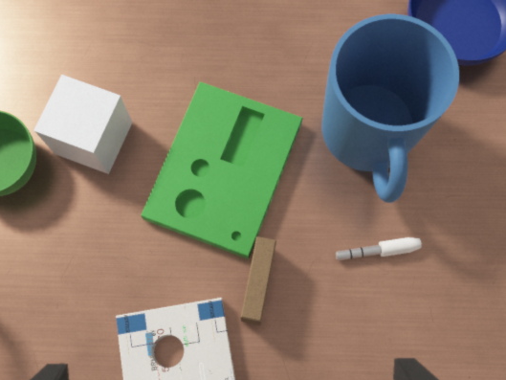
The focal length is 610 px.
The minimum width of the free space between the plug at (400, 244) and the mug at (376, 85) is 2.9 centimeters.
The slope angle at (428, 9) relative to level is 0°.
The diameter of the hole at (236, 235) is 0.7 centimeters.
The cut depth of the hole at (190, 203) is 0.6 centimeters.
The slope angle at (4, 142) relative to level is 0°.
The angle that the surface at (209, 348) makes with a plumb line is 90°.
